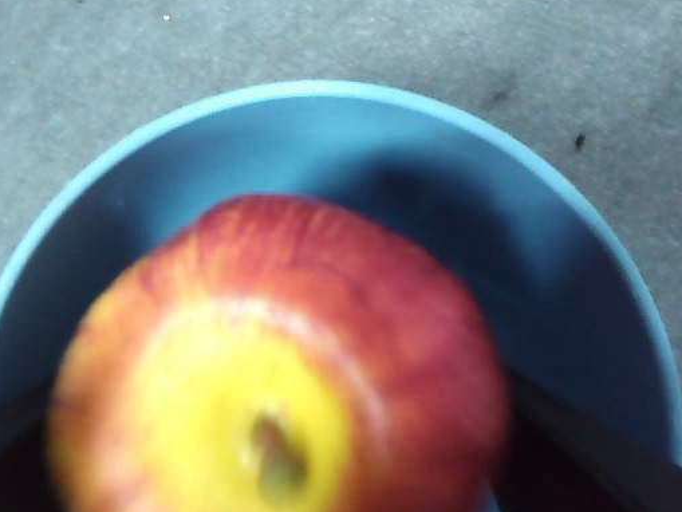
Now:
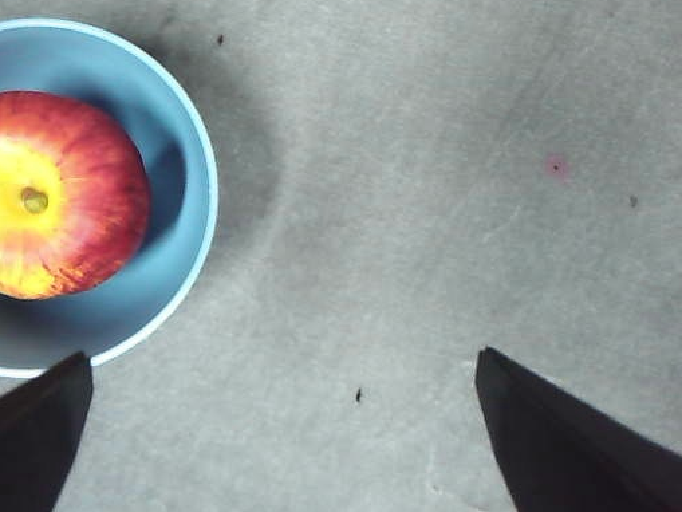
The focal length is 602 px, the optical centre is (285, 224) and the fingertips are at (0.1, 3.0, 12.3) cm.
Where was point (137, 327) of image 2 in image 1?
out of view
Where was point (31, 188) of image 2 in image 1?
[276, 428]
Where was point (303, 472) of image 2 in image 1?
out of view
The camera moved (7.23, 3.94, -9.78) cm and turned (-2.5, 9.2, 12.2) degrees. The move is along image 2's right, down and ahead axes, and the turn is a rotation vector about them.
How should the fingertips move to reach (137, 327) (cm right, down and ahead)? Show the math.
In image 1: out of view, so can't triangulate
Estimated depth ≈ 20.8 cm
Right of the camera = (x − centre x) × depth ÷ focal length = (137 − 285) × 20.8 ÷ 602 = -5.1 cm
Down from the camera = (y − centre y) × depth ÷ focal length = (327 − 224) × 20.8 ÷ 602 = 3.6 cm
From the fingertips = (right, down, depth) − fingertips = (-5.1, 3.6, 20.8) − (0.1, 3.0, 12.3) = (-5.2, 0.6, 8.5) cm
Between the fingers? no
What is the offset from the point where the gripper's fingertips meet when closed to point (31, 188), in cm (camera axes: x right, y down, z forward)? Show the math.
In image 1: (276, 428)
Lens distortion: small
With the camera's turn undone = (276, 428) rotated by (2.5, -9.2, -12.2) degrees = (221, 409)
Parallax in y = 409 − 188 = 221 px
Pixels from centre = 409 − 224 = 185 px
Depth = (focal length × move down − pixels from centre × move ahead) ÷ parallax = (602 × 3.94 − 185 × (-9.78)) ÷ 221 = (2371.88 − (-1809.3)) ÷ 221 = 4181.18 ÷ 221 = 18.9 cm
Right of the camera = (x − centre x) × depth ÷ focal length = (31 − 285) × 18.9 ÷ 602 = -8.0 cm
Down from the camera = (y − centre y) × depth ÷ focal length = (188 − 224) × 18.9 ÷ 602 = -1.1 cm
From the fingertips = (right, down, depth) − fingertips = (-8.0, -1.1, 18.9) − (0.1, 3.0, 12.3) = (-8.1, -4.1, 6.6) cm
Between the fingers? no
